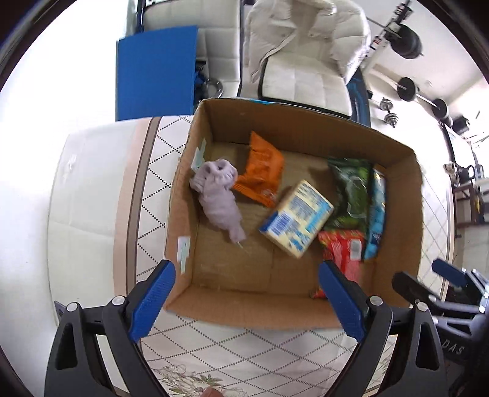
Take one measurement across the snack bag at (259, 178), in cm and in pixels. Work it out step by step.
True size ~ 8.1 cm
Edges: (252, 199), (271, 145)
Size in pixels = sqrt((271 - 252)**2 + (199 - 145)**2) = 57 px
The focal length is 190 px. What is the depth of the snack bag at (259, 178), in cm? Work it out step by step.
Depth = focal length * true size / size in pixels = 190 * 8.1 / 57 = 27.0 cm
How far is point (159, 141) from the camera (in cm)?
31.0
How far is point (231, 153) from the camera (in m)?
0.299
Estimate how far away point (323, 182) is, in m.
0.299
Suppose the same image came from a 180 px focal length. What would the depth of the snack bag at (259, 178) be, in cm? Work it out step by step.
Depth = focal length * true size / size in pixels = 180 * 8.1 / 57 = 25.6 cm
